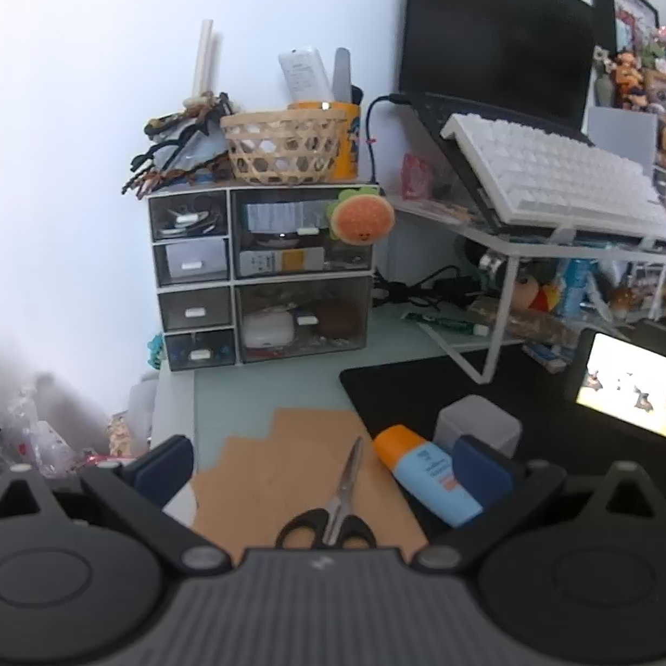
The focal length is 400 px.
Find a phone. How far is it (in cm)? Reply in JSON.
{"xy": [649, 390], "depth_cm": 29.6}
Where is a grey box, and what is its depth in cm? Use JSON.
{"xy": [474, 417], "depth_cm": 28.6}
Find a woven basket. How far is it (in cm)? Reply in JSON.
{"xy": [290, 147], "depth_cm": 32.2}
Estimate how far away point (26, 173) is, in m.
0.392
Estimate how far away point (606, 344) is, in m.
0.328
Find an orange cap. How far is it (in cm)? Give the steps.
Pixel: (395, 441)
Edges: (379, 457), (411, 430)
Size in pixels = √((411 - 379)² + (457 - 430)²) = 42 px
True size ≈ 3.2 cm
Distance from the camera = focal length · true size / size in pixels = 400 · 3.2 / 42 = 30.5 cm
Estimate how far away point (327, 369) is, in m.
0.426
